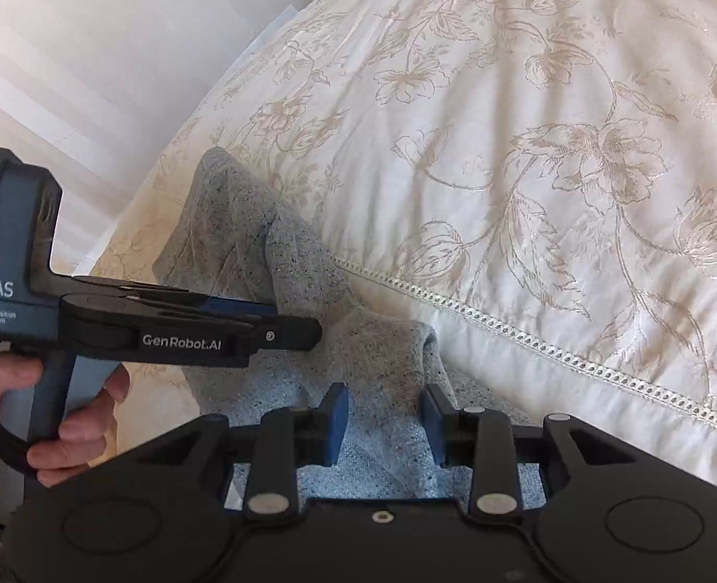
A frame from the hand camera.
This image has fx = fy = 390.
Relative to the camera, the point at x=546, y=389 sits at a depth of 15.3 cm.
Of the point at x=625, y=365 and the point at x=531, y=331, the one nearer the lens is the point at x=625, y=365.
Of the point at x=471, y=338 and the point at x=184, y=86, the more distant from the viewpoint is the point at x=184, y=86.
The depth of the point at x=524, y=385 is 15.9 cm.
